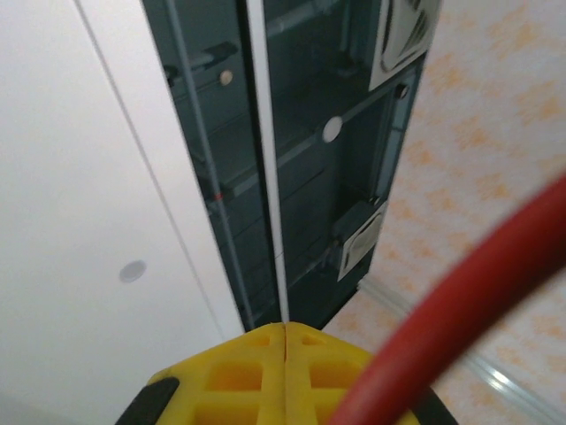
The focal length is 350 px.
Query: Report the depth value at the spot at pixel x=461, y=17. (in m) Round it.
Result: 0.43 m
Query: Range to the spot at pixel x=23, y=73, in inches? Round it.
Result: 41 in
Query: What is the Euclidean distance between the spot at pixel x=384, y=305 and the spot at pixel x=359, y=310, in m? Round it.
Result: 0.07 m
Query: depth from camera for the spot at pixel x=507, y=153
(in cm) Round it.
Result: 49 cm
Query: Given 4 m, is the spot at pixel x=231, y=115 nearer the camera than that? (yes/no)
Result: yes
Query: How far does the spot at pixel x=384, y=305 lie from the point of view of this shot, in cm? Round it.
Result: 88 cm
